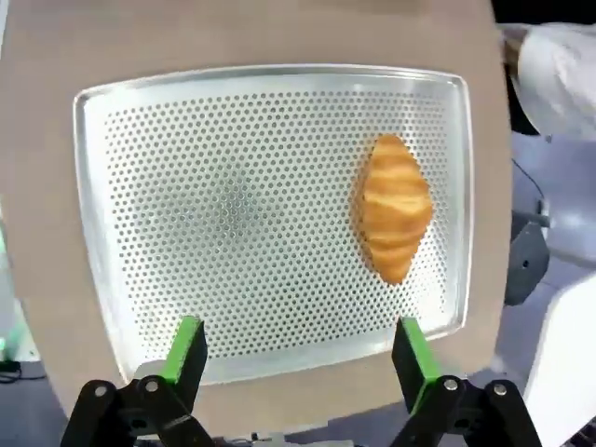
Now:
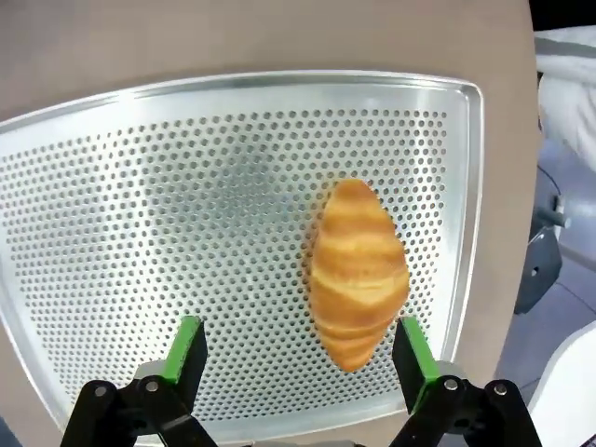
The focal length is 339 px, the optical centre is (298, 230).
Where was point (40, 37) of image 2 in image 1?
[156, 24]
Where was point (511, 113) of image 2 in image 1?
[489, 98]
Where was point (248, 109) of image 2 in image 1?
[318, 88]
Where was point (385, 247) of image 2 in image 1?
[414, 177]
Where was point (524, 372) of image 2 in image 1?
[522, 373]
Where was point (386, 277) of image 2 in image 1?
[418, 196]
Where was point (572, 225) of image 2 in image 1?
[557, 227]
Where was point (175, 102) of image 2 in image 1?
[269, 80]
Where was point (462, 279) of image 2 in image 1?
[466, 218]
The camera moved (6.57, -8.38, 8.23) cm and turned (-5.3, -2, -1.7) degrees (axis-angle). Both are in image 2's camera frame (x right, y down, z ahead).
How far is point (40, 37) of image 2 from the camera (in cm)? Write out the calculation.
Match in image 1: (156, 24)
Lens distortion: too large to triangulate
Depth by eye: about 16.2 cm
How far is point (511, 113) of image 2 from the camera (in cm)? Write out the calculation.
Match in image 1: (489, 98)
Lens distortion: too large to triangulate
Depth by eye: about 23.8 cm
